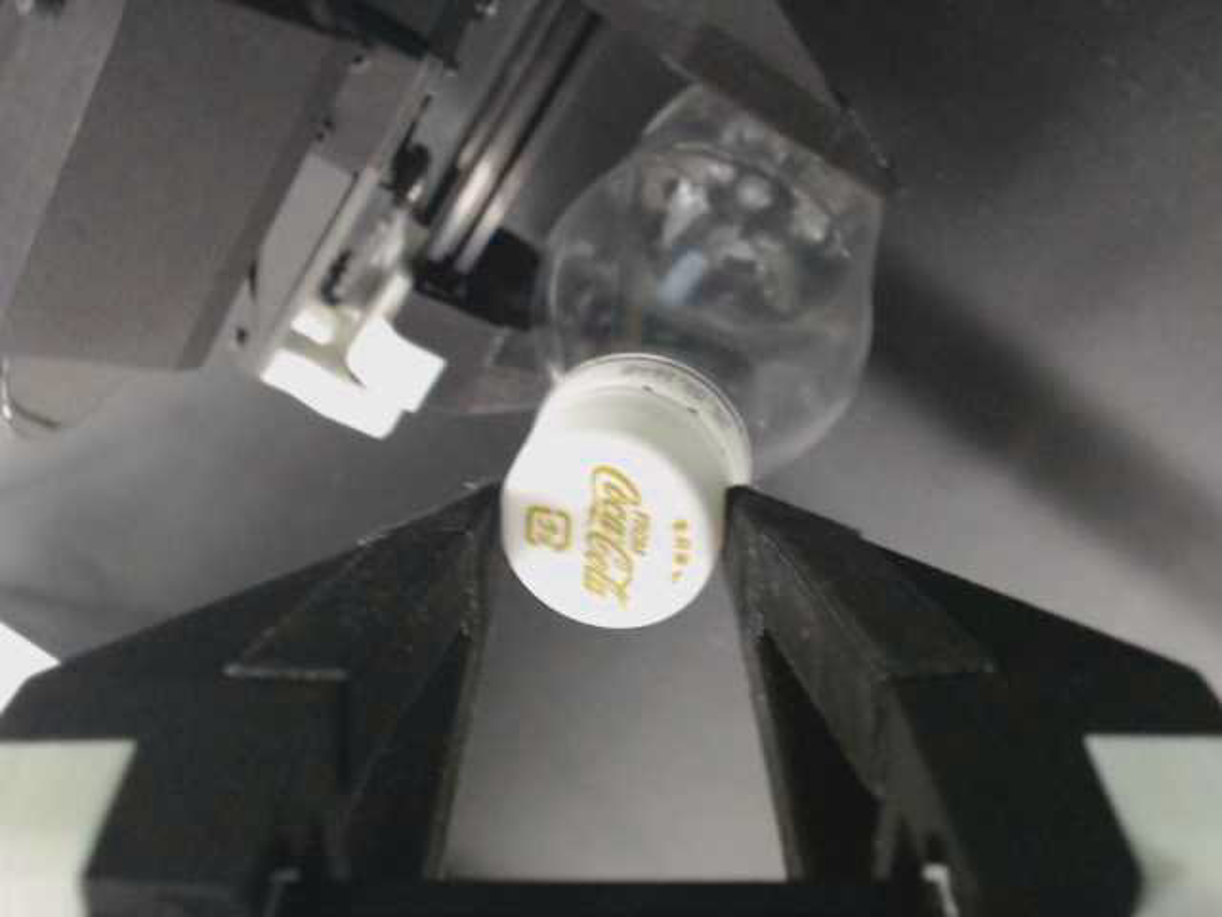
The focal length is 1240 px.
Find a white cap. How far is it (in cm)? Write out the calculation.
Pixel: (625, 467)
Edges: (564, 614), (687, 370)
Size in the image = sqrt((687 - 564)^2 + (614 - 370)^2) = 273 px
Real size: about 3.7 cm
Depth = focal length * real size / size in the image = 1240 * 3.7 / 273 = 16.8 cm
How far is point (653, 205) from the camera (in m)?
0.220
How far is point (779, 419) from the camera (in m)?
0.218
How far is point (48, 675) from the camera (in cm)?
8.5
